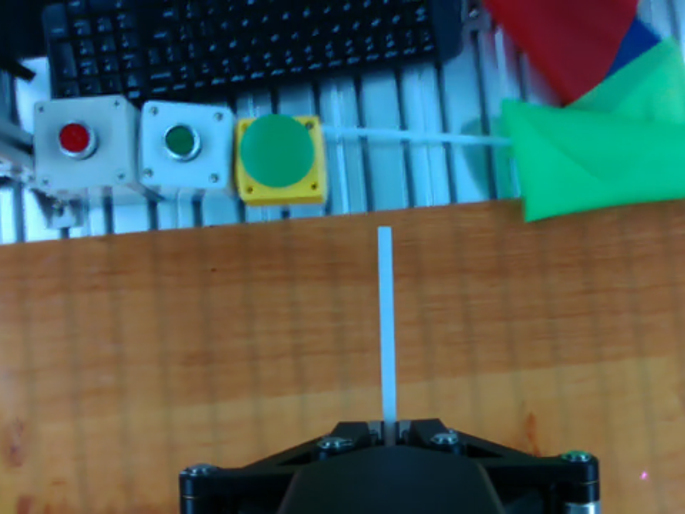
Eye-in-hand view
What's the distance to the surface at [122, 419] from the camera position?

About 60.1 centimeters.

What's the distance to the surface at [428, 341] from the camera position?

About 59.7 centimeters.

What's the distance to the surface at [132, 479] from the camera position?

About 59.6 centimeters.

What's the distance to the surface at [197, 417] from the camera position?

About 59.8 centimeters.

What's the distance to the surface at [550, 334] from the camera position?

About 59.3 centimeters.

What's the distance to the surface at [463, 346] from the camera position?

About 59.5 centimeters.

